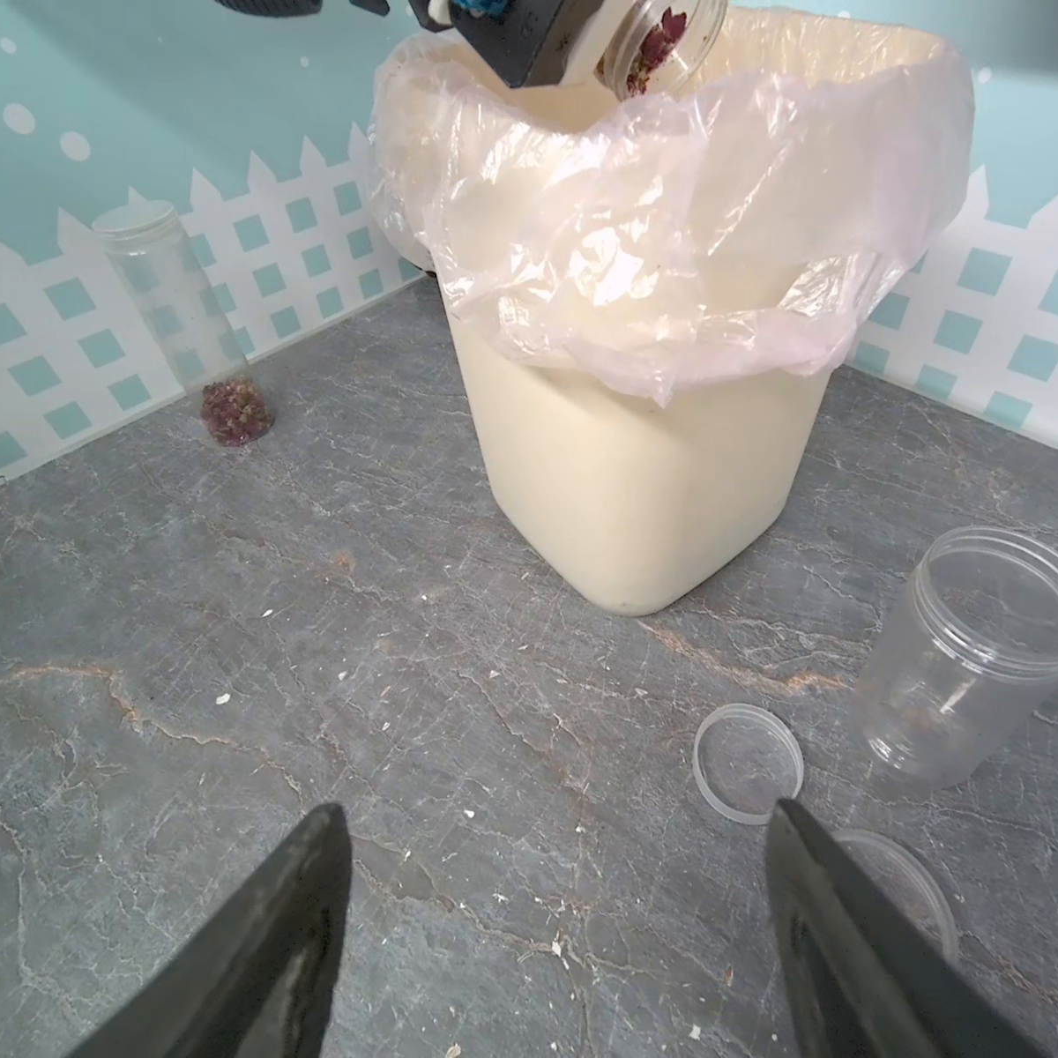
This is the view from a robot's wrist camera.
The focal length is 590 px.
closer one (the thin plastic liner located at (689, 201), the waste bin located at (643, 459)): the thin plastic liner
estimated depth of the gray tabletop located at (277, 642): 39 cm
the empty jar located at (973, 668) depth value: 24 cm
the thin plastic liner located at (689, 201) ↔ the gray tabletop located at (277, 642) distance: 35 cm
